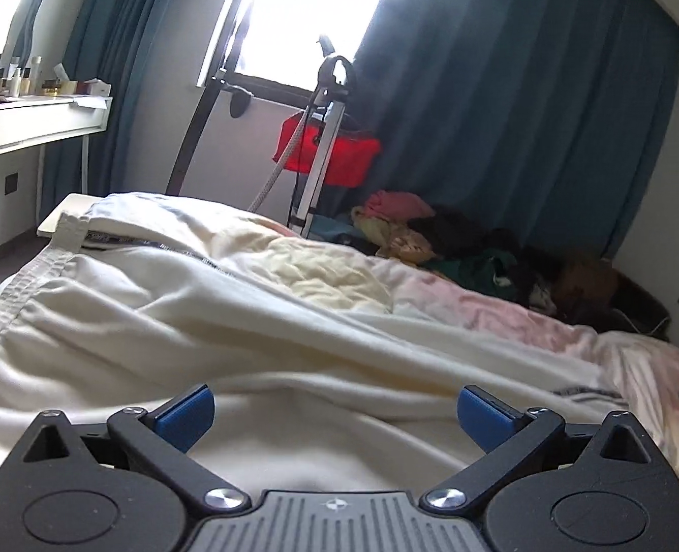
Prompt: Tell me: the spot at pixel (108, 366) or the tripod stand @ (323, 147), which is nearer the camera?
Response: The spot at pixel (108, 366).

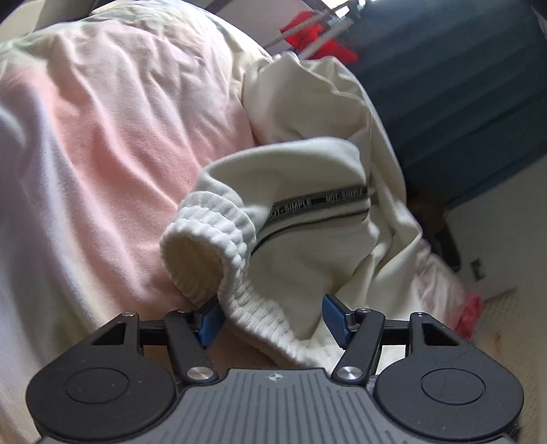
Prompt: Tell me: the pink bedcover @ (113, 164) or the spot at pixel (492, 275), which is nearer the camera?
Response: The pink bedcover @ (113, 164).

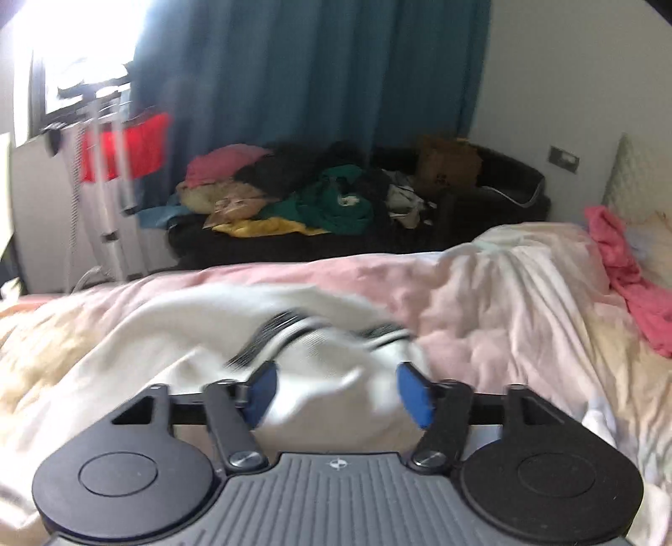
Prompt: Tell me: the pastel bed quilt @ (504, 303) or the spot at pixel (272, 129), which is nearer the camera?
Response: The pastel bed quilt @ (504, 303).

